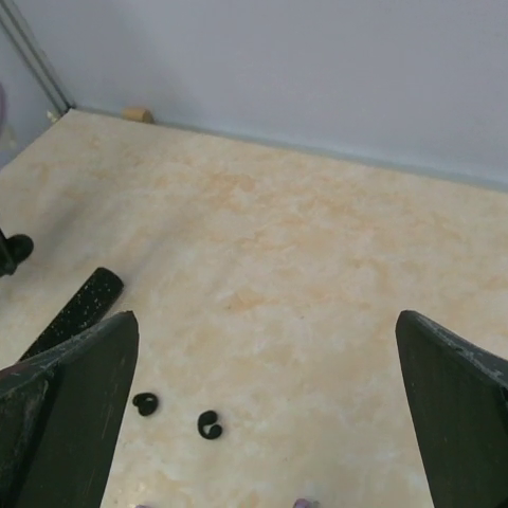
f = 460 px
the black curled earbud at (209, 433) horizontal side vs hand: left
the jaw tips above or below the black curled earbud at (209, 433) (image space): above
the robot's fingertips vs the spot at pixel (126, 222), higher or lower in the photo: lower
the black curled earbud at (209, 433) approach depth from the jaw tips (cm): 7.0
